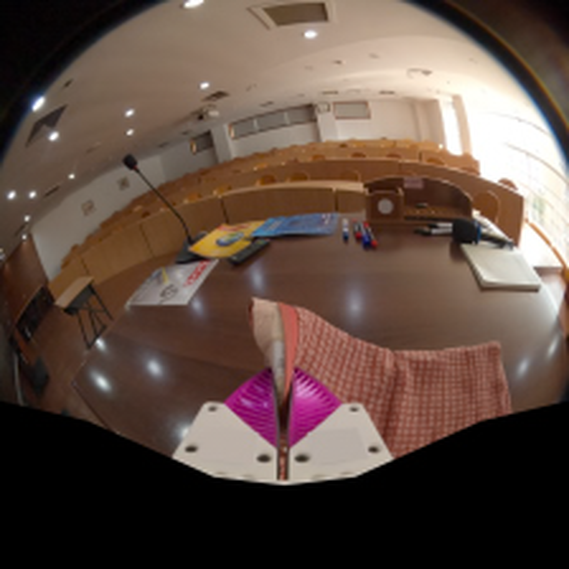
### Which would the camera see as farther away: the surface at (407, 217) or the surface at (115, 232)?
The surface at (115, 232)

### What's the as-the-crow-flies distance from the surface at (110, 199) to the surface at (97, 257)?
3.1 m

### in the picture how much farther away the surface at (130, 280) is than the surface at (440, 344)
2.8 m

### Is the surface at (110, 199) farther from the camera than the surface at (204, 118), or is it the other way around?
The surface at (110, 199)

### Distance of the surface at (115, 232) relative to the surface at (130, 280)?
1.5 m

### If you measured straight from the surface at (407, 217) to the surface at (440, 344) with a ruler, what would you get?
0.5 m

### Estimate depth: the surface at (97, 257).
3.4 m

